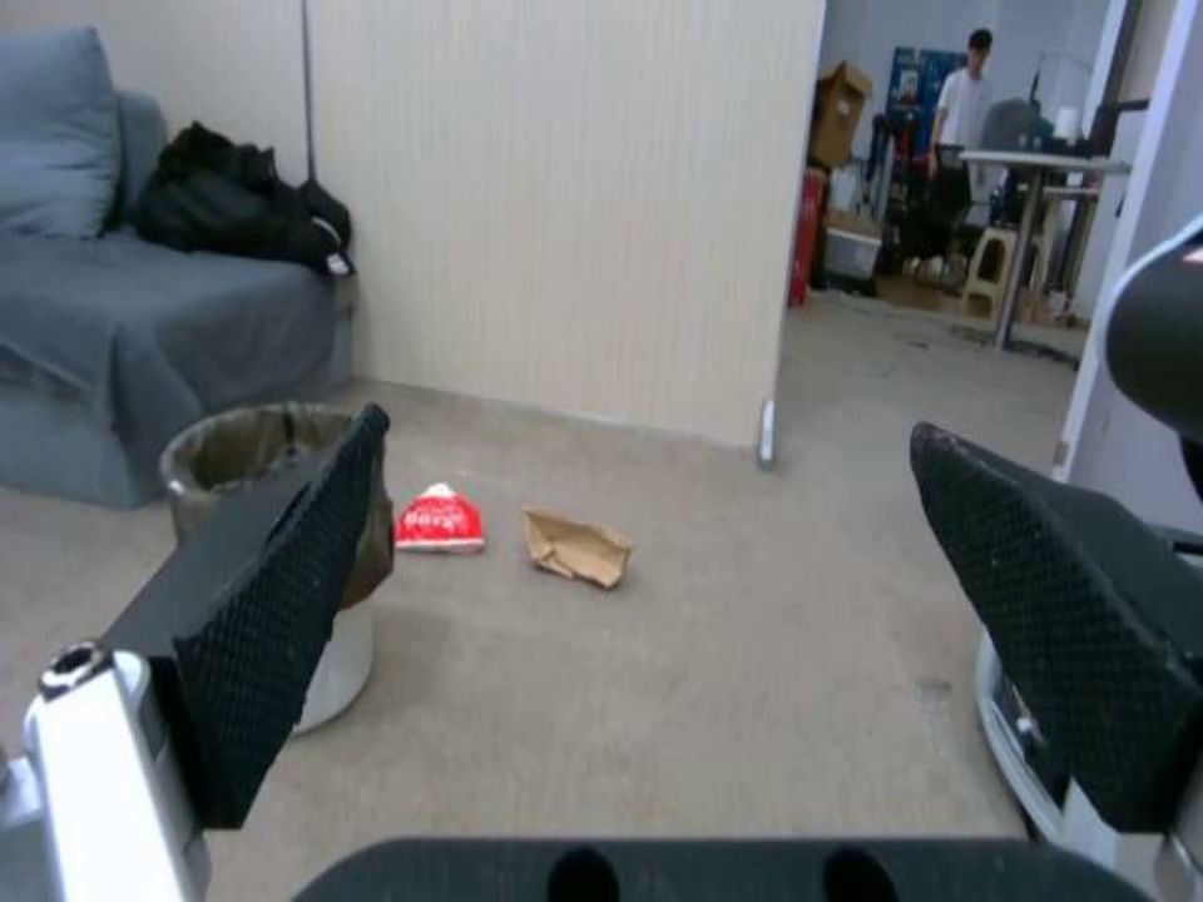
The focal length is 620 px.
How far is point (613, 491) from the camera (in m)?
1.389
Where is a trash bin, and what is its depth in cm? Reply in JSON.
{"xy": [223, 452], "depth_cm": 79.5}
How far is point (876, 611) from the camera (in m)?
1.085
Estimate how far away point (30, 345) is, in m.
1.024
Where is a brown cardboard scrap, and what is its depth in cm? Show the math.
Location: (574, 549)
Edges: (527, 535), (626, 564)
Span in pixels = √((626 - 527)² + (564 - 535)²) = 103 px
Physical span ≈ 18.1 cm
Depth = focal length × physical span / span in pixels = 620 × 18.1 / 103 = 109.0 cm
